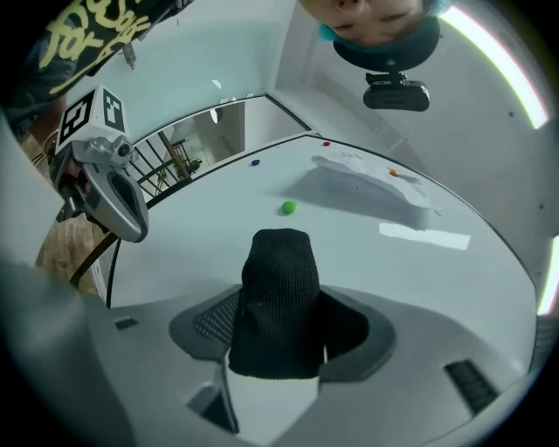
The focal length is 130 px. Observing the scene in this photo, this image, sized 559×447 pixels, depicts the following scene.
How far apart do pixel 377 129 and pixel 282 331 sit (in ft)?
7.381

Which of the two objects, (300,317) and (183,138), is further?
(183,138)

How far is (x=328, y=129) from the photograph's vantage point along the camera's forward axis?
121.8 centimetres

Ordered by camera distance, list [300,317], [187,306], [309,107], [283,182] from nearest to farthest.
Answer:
[300,317] < [187,306] < [283,182] < [309,107]

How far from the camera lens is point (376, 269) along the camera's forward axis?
0.154 metres

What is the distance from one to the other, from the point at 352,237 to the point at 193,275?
26.1cm

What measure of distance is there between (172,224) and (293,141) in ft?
1.852

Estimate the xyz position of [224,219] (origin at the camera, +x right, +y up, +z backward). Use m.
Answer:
(-0.111, 0.005, -0.257)

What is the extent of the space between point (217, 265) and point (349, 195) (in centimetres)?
28.5

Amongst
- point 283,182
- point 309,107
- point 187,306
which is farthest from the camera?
point 309,107

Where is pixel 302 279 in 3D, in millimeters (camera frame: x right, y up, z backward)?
(17, -43, -94)

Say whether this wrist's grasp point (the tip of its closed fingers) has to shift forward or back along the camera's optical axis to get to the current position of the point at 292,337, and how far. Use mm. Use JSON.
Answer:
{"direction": "back", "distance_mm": 37}

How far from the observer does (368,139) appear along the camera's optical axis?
4.611 feet

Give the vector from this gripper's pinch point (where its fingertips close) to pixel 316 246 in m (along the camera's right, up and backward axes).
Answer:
(0.063, 0.016, -0.086)

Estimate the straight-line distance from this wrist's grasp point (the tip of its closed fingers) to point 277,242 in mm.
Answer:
37

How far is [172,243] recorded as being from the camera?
23.2 cm

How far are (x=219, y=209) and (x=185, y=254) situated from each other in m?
0.121

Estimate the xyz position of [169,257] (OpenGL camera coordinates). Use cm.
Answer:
(-21.5, -6.8, -20.9)

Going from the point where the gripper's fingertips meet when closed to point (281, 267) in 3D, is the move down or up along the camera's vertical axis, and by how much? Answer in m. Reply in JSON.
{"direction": "up", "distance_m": 0.019}

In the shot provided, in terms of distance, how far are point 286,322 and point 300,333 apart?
0.53 inches

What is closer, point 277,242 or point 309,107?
point 277,242

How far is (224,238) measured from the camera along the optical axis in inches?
8.81

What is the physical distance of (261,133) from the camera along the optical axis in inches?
66.13

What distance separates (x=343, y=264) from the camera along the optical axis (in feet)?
0.550

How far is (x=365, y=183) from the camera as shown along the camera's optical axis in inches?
10.88

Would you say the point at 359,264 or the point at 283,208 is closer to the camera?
the point at 359,264

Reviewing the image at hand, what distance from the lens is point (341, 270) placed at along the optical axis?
0.533 ft
